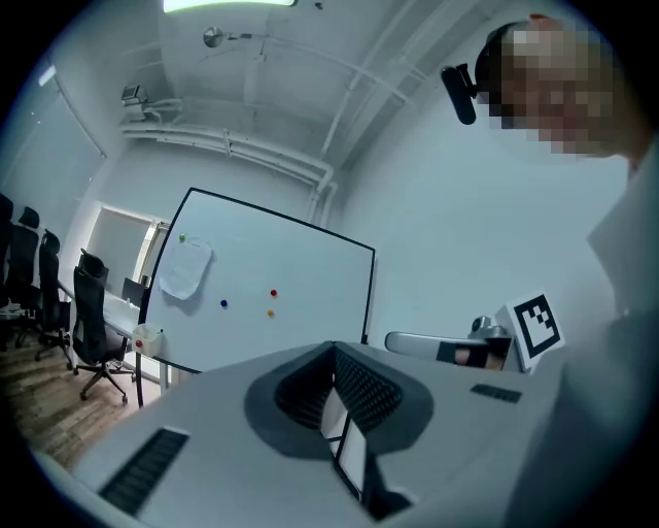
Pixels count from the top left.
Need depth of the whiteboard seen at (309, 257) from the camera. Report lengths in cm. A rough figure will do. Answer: Looks like 86 centimetres.
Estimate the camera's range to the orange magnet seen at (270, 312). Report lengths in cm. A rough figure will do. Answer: About 72 centimetres.
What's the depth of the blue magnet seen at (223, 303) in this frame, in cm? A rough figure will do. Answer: It's about 64 centimetres away.
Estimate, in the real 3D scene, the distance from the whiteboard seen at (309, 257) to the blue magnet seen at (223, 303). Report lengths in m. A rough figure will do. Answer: About 0.50 metres apart.
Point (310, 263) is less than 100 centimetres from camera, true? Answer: Yes
